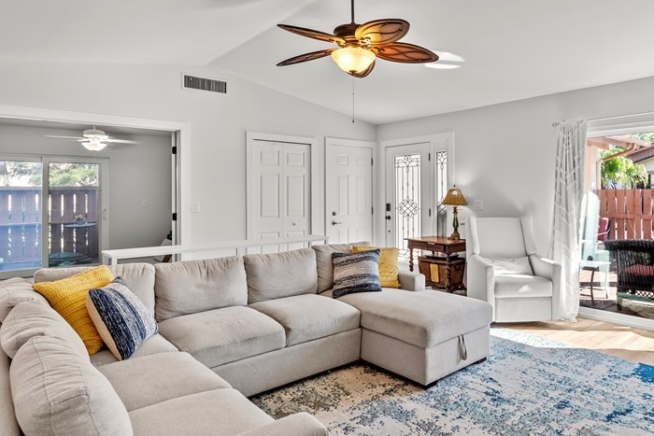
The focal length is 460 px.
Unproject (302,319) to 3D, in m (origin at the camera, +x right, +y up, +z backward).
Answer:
(-0.15, -0.66, -3.14)

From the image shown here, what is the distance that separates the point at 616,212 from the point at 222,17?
3.99m

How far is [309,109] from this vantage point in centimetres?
603

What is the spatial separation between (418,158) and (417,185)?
1.24 ft

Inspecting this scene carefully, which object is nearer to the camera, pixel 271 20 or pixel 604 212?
pixel 271 20

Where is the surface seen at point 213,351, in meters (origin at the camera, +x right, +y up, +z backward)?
(-0.63, -0.75, -2.78)

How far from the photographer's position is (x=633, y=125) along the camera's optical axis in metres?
3.97

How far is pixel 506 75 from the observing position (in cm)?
422

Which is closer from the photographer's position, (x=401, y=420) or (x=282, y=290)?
(x=401, y=420)

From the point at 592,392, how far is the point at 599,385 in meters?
0.14

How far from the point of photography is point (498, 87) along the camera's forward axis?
4575 mm

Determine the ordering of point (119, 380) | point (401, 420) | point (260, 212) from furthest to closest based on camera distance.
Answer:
point (260, 212)
point (401, 420)
point (119, 380)

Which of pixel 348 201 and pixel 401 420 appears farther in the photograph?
pixel 348 201

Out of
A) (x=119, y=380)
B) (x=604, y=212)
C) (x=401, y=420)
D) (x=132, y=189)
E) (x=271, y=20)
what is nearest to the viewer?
(x=119, y=380)

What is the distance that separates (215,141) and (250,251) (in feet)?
4.47

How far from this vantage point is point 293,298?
3610 millimetres

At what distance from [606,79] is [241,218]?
4.13 m

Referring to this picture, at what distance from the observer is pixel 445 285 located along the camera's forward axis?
552 centimetres

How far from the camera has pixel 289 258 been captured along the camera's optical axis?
377cm

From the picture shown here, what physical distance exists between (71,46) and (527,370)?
4.33 meters

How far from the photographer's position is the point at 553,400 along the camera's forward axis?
9.08ft

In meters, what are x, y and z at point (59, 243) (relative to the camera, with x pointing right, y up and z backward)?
(-4.11, -0.35, -7.71)

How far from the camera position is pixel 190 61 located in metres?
4.82
